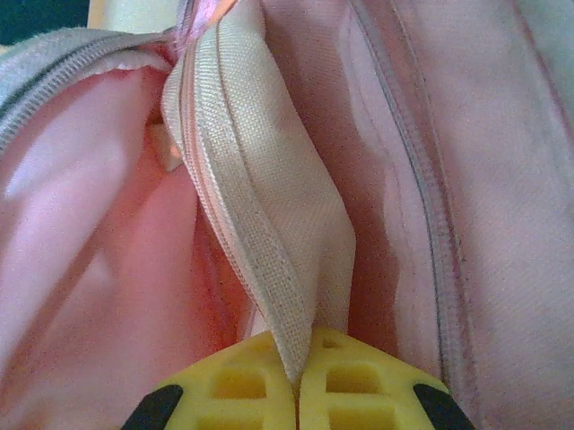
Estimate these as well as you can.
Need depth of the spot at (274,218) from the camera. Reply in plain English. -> Around 3.2 inches.
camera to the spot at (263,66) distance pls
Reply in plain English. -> 3.6 inches, roughly.
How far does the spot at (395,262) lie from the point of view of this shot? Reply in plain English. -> I'd estimate 3.9 inches.
